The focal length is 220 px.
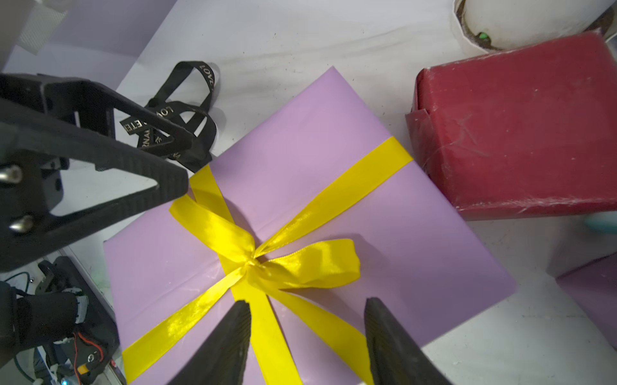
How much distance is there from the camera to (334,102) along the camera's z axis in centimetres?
15.2

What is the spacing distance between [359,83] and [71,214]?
0.317 meters

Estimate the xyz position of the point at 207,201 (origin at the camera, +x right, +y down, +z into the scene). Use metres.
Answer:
(-0.071, 0.009, 0.157)

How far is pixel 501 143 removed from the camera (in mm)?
173

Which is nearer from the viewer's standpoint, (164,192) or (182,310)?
(164,192)

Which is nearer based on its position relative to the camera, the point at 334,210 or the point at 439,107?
the point at 334,210

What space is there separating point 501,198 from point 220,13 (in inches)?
20.98

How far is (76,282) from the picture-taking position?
0.341m

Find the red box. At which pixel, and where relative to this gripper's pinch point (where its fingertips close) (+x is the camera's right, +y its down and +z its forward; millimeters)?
[517,133], offset (169, -91, 76)

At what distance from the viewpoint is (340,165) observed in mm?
139

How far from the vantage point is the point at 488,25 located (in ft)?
0.832

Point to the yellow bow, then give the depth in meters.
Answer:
[267,263], 0.133 meters

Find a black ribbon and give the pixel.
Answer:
(163, 113)

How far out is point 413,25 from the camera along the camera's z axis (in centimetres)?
30.8

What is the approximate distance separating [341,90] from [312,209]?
0.270ft

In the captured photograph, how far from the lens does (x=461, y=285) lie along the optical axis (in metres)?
0.109

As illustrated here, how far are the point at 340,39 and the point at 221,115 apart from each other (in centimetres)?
22.2

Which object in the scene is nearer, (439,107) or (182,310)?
(182,310)

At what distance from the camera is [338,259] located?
11.7cm

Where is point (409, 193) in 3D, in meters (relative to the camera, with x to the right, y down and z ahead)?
(0.061, 0.003, 0.125)
